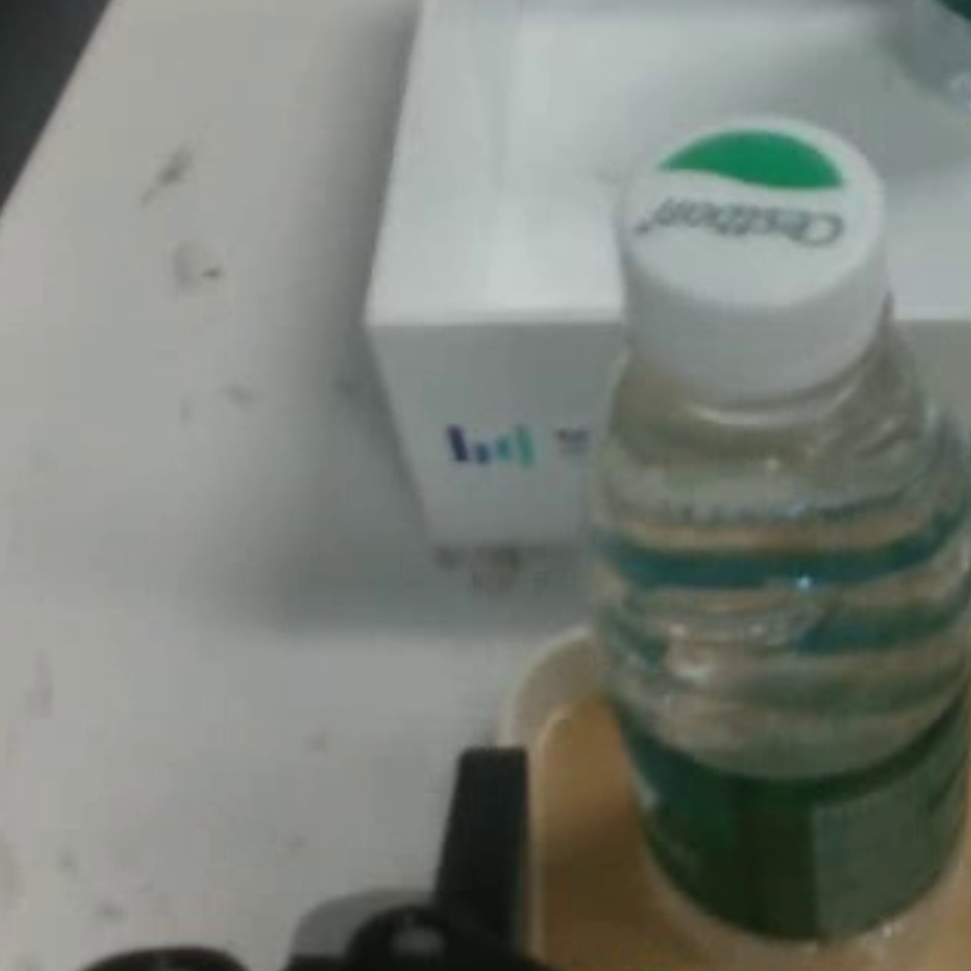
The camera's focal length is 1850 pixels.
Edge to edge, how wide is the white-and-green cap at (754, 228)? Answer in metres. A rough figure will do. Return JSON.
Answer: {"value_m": 0.03}
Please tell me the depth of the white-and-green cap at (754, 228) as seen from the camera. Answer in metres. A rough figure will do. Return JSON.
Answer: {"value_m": 0.21}
